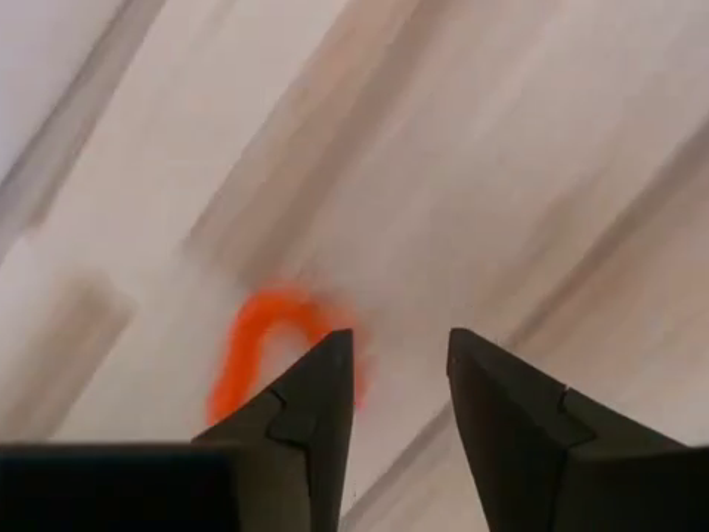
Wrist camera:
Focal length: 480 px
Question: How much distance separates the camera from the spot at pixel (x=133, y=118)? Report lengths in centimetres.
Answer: Its depth is about 14 centimetres.

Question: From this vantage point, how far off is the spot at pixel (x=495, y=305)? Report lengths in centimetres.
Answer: Roughly 14 centimetres from the viewpoint.

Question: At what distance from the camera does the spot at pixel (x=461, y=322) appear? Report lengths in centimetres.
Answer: 14 centimetres or so.

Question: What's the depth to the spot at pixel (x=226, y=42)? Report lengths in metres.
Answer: 0.14 metres or so.

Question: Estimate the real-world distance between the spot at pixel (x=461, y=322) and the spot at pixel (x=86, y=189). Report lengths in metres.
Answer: About 0.12 metres.

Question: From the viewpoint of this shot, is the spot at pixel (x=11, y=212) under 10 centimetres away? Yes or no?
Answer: no

